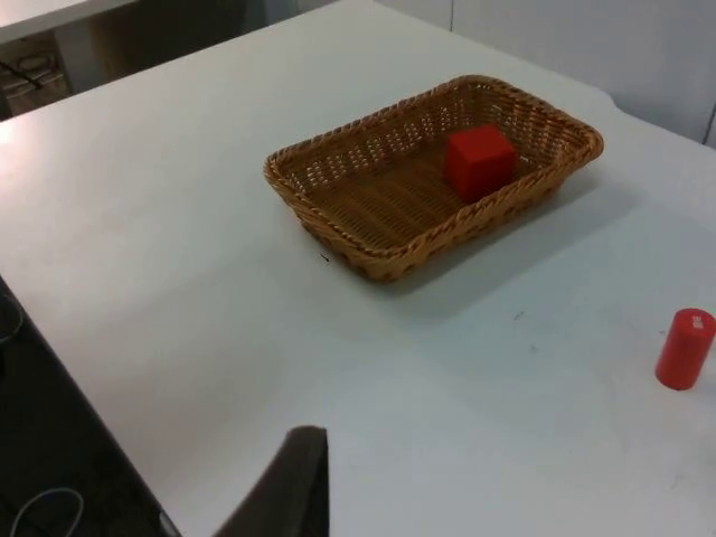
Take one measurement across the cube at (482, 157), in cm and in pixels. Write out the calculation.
True size ~ 7.2 cm
Edges: (445, 177), (511, 142)
Size in pixels = sqrt((511 - 445)**2 + (177 - 142)**2) = 75 px
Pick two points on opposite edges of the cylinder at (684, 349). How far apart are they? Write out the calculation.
True size ~ 6.4 cm
Edges: (670, 387), (701, 309)
Size in pixels = sqrt((701 - 670)**2 + (387 - 309)**2) = 84 px
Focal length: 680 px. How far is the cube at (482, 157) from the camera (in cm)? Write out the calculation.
Depth = focal length * true size / size in pixels = 680 * 7.2 / 75 = 65.3 cm
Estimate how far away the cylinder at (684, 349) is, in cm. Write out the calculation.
Depth = focal length * true size / size in pixels = 680 * 6.4 / 84 = 51.8 cm
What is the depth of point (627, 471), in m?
0.465
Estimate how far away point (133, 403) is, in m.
0.522
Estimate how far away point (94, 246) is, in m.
0.665
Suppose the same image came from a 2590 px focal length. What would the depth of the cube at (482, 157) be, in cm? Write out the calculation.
Depth = focal length * true size / size in pixels = 2590 * 7.2 / 75 = 248.6 cm
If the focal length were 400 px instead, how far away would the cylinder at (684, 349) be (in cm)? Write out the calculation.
Depth = focal length * true size / size in pixels = 400 * 6.4 / 84 = 30.5 cm
